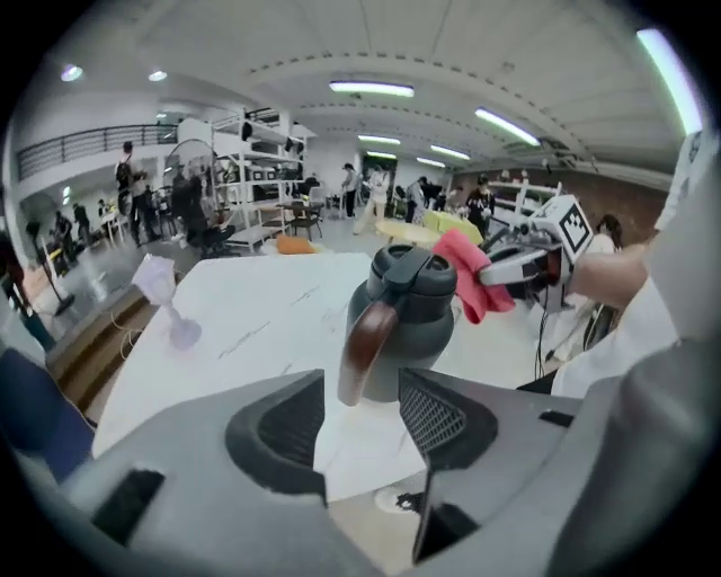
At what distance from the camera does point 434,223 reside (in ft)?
7.922

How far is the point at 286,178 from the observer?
117.15 inches

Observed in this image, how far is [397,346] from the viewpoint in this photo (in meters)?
0.157

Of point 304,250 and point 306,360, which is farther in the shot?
point 304,250

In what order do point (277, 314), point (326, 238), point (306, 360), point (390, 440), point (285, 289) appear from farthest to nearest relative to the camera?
point (326, 238), point (285, 289), point (277, 314), point (306, 360), point (390, 440)

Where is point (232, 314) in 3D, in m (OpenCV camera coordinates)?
(-0.304, 0.070, 0.347)

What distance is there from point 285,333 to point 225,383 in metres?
0.150

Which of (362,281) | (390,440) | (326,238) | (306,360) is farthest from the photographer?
(326,238)

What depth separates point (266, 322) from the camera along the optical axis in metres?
0.348

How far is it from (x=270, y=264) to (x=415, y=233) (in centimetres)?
118.1

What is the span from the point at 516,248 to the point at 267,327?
488 mm

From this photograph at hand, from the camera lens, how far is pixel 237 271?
50.8cm

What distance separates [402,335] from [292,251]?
1.779 meters

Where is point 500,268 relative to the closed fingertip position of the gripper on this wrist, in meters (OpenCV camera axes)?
(0.173, -0.075, 0.072)

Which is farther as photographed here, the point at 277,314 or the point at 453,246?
the point at 277,314

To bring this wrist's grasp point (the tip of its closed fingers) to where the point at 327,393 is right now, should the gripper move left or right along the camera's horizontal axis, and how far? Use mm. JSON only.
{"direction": "left", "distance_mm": 61}

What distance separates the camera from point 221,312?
346 mm

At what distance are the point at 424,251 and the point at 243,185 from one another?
8.642ft

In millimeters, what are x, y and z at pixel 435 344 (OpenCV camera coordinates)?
(77, 60, 160)

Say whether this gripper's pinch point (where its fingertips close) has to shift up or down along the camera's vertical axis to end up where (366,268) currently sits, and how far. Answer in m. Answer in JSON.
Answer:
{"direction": "up", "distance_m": 0.117}

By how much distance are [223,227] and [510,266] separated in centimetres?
269.9

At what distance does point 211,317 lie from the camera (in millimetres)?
326

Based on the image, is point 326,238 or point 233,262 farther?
point 326,238

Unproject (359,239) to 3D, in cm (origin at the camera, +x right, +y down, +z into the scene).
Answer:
(-0.4, -94.9, 339.3)

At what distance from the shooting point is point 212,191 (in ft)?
5.858

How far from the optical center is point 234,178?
180.0cm

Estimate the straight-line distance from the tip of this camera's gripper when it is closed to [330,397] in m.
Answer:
0.189
